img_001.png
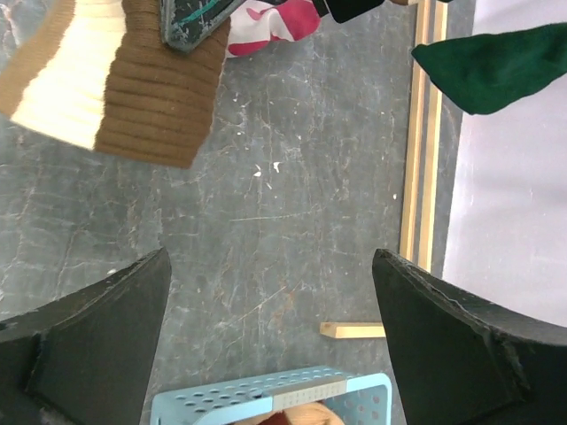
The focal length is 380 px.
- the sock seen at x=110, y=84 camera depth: 6.5 inches.
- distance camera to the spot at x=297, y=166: 16.0 inches.
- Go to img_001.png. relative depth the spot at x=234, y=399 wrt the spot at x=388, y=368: -8.0 inches.
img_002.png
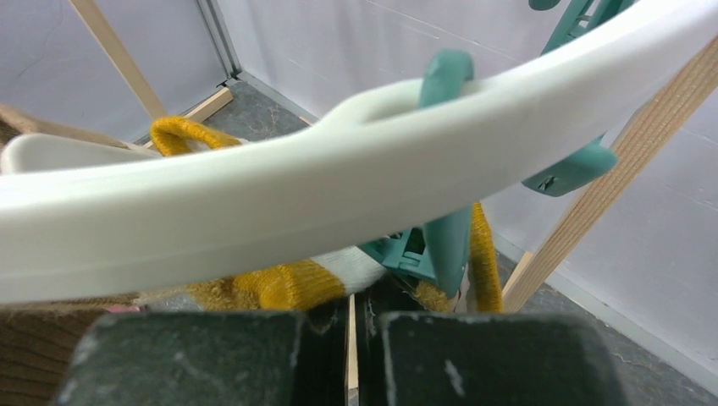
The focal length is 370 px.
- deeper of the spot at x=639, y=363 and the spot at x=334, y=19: The spot at x=334, y=19.
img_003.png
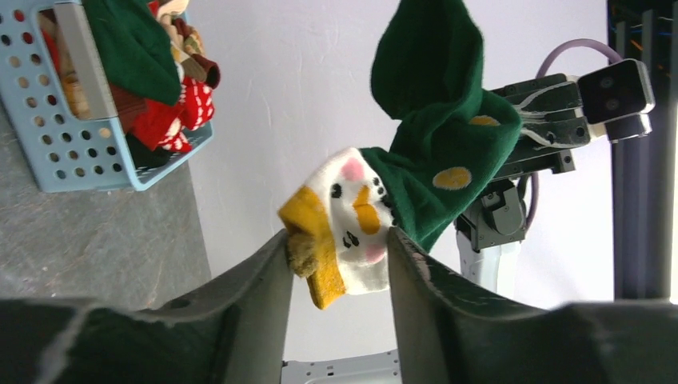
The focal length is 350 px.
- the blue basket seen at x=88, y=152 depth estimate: 11.1 inches.
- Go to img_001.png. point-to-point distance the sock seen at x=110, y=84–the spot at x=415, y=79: 18.9 inches.
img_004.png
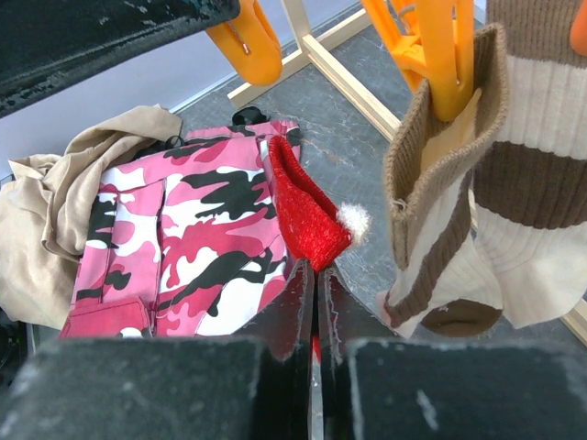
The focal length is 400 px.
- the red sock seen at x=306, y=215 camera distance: 5.6 inches.
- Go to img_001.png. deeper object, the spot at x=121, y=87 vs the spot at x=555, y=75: The spot at x=555, y=75.
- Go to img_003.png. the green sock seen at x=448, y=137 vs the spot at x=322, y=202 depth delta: 1.5 inches.
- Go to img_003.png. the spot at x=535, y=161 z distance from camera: 11.3 inches.
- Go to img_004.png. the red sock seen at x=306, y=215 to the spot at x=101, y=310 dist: 15.2 inches.
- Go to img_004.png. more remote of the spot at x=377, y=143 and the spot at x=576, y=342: The spot at x=377, y=143.
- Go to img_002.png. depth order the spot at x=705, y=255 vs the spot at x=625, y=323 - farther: The spot at x=625, y=323.
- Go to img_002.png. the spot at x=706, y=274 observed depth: 13.3 inches.
